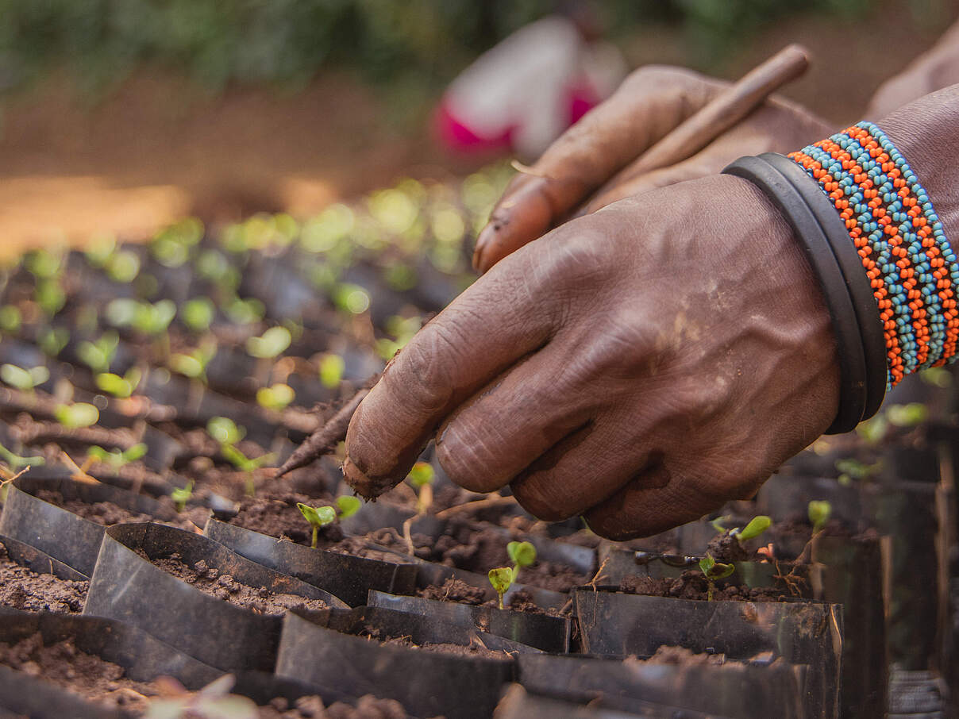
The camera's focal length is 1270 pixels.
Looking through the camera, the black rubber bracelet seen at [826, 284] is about 31.1 cm away.
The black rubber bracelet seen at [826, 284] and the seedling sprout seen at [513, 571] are 10.5 cm apart.
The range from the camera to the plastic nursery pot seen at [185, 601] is 27.3 cm.
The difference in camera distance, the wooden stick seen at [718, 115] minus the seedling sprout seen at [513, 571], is 8.2 cm.
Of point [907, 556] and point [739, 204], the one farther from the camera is point [907, 556].
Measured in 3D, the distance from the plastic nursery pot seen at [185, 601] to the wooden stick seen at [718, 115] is 22.2 cm.
